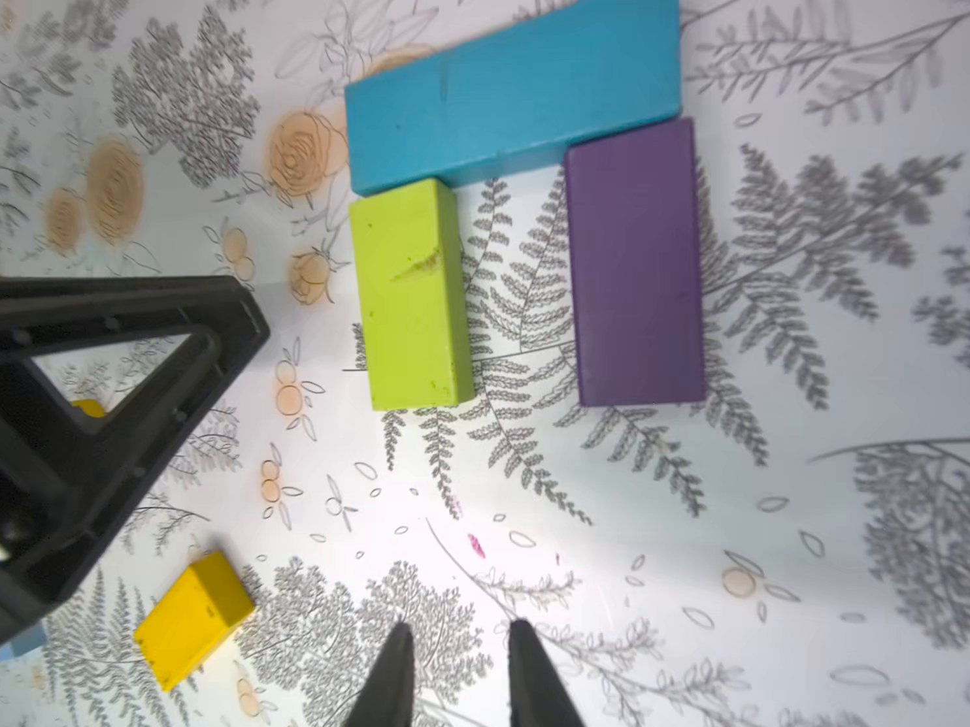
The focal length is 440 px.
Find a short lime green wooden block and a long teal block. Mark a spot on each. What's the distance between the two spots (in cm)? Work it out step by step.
Short lime green wooden block: at (407, 246), depth ≈ 12.3 cm
Long teal block: at (485, 110), depth ≈ 11.1 cm
Difference in the image plane ≈ 3.5 cm
Depth difference = 12.3 − 11.1 = 1.2 cm
Distance = √(difference in the image plane² + depth difference²) = √(3.5² + 1.2²) = 3.7 cm
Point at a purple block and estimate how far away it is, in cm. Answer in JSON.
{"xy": [629, 172], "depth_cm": 9.9}
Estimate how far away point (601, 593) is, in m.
0.13
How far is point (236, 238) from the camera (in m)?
0.17
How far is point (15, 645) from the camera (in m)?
0.25
